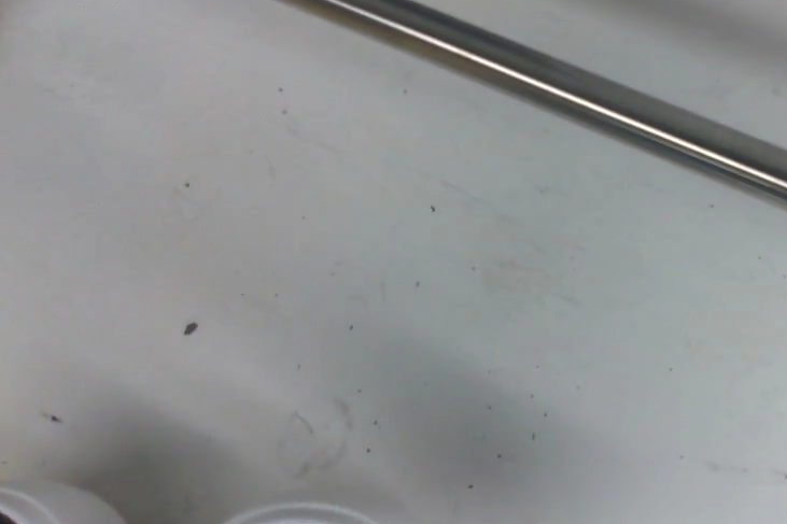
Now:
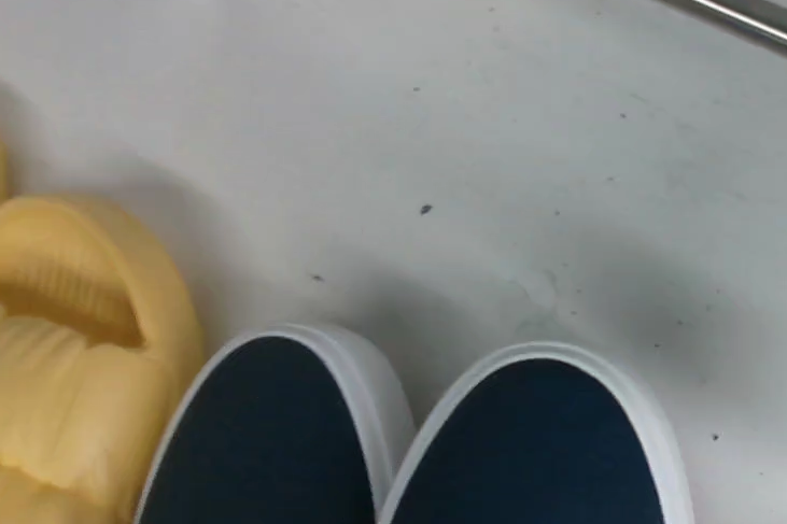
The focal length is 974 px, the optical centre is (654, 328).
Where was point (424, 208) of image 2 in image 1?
[189, 327]
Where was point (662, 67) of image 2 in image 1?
[475, 153]
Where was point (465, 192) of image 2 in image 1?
[240, 304]
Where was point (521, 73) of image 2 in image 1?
[310, 163]
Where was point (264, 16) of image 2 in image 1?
[10, 106]
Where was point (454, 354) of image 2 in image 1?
[216, 509]
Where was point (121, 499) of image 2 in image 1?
out of view
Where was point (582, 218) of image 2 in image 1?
[382, 332]
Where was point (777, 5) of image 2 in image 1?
[606, 81]
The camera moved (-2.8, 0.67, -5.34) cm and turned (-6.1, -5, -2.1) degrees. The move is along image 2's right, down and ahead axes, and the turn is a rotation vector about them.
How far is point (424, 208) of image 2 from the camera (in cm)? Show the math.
Match in image 1: (189, 327)
Lens distortion: small
Without the rotation = (189, 327) rotated by (6.1, 5, 2.1) degrees = (289, 210)
Parallax in x = 289 - 424 = -135 px
Pixels from centre = 289 - 654 = -365 px
Depth = (focal length × move right - pixels from centre × move ahead) / parallax = (974 × (-2.8) - (-365) × (-5.34)) / (-135) = (-2727.2 - 1949.1) / (-135) = -4676.3 / (-135) = 34.6 cm
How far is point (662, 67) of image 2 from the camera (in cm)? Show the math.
Match in image 1: (475, 153)
Lens distortion: small
Without the rotation = (475, 153) rotated by (6.1, 5, 2.1) degrees = (567, 41)
Parallax in x = 567 - 662 = -95 px
Pixels from centre = 567 - 654 = -87 px
Depth = (focal length × move right - pixels from centre × move ahead) / parallax = (974 × (-2.8) - (-87) × (-5.34)) / (-95) = (-2727.2 - 464.58) / (-95) = -3191.78 / (-95) = 33.6 cm
